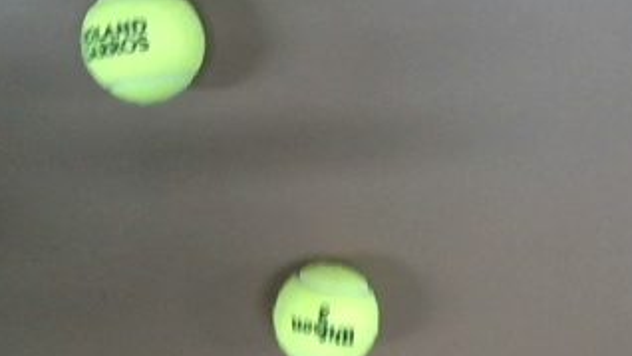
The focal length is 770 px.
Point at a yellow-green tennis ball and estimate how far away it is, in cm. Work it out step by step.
Position in the image: (142, 38)
Opposite edges: (95, 2), (190, 81)
Apparent size = √((190 − 95)² + (81 − 2)²) = 124 px
Physical size ≈ 6.6 cm
Distance = focal length × physical size ÷ apparent size = 770 × 6.6 ÷ 124 = 41.0 cm
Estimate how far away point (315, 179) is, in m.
0.507
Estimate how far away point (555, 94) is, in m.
0.487
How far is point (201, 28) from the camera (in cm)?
44.8
